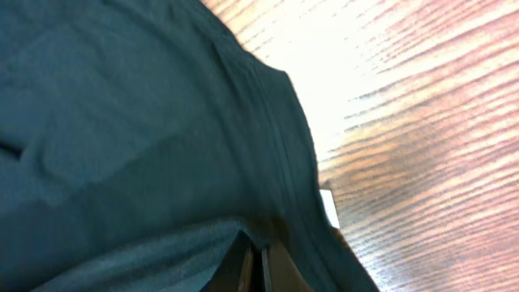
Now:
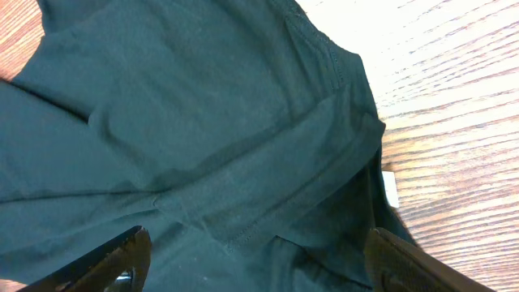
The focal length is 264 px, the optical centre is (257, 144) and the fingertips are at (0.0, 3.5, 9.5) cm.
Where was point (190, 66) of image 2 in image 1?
[124, 93]
